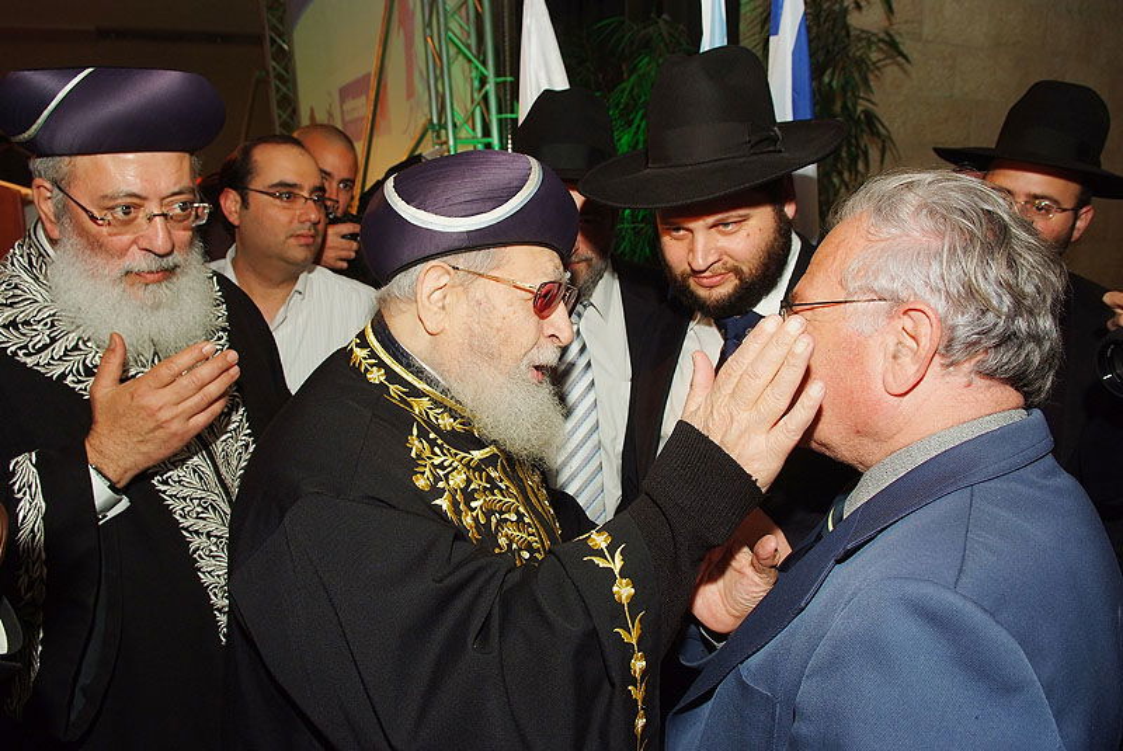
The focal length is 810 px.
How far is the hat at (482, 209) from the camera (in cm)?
90.0
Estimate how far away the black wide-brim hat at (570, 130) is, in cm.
142.0
